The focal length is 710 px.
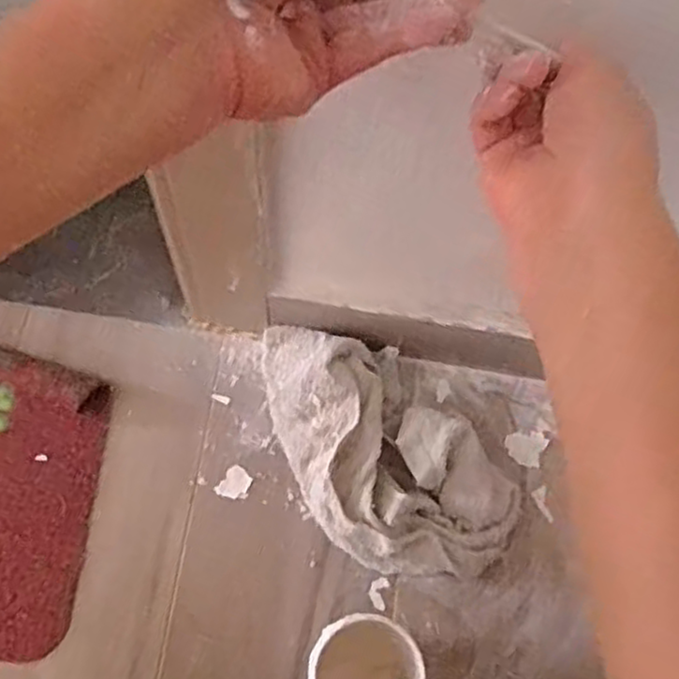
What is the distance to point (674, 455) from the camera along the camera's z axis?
25.0 centimetres

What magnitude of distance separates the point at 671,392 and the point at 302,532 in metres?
0.462

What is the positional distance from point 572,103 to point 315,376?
39.8cm

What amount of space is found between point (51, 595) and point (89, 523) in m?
0.071

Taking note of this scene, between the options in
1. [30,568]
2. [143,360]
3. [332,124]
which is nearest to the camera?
[332,124]

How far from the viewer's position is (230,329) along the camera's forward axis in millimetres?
729

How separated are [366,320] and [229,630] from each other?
1.012 ft

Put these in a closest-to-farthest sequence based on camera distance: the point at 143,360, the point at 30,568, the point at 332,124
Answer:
the point at 332,124 < the point at 30,568 < the point at 143,360

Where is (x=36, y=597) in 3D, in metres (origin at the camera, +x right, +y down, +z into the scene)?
(-0.274, 0.233, 0.623)

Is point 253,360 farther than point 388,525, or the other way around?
point 253,360

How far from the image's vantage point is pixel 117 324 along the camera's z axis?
2.392 ft

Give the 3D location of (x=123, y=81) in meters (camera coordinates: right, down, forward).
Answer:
(-0.072, -0.085, 0.242)

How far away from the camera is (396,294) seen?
637mm

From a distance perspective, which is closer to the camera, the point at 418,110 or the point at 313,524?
the point at 418,110

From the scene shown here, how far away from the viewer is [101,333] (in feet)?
2.362

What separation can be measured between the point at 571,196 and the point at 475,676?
49.3 cm

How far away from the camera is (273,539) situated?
65.6 centimetres

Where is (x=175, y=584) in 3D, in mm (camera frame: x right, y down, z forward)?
(-150, 224, 633)

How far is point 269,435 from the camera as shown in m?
0.692

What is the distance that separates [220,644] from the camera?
0.619 m

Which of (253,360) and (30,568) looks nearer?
(30,568)

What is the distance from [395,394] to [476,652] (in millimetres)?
250

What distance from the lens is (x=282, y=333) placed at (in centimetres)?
69.3
